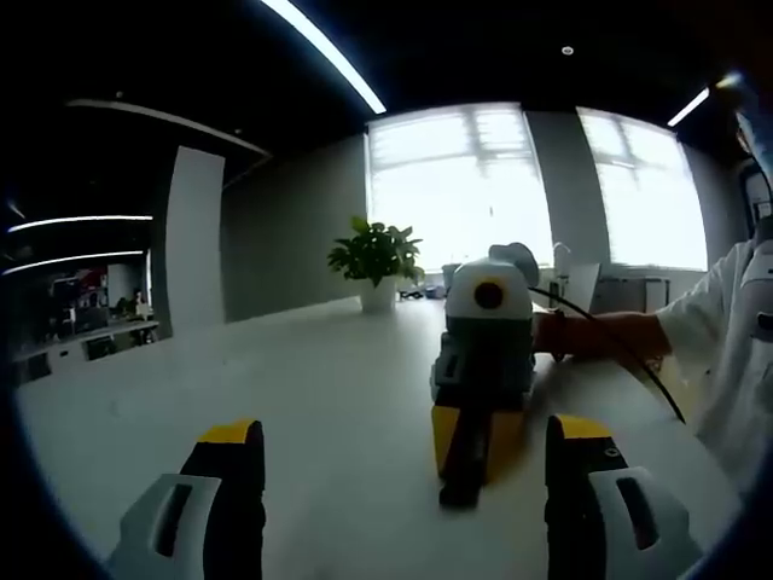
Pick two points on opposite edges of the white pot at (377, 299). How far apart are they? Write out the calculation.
Physical span ≈ 13.0 cm
Edges: (360, 297), (395, 293)
Apparent span = sqrt((395 - 360)^2 + (297 - 293)^2) = 35 px
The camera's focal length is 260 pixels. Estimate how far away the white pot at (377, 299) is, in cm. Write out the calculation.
Distance from the camera = focal length * physical span / apparent span = 260 * 13.0 / 35 = 96.6 cm
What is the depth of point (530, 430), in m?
0.172
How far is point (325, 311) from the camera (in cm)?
108.4
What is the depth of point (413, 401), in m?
0.255
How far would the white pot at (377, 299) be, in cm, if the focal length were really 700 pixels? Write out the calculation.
Distance from the camera = focal length * physical span / apparent span = 700 * 13.0 / 35 = 260.0 cm
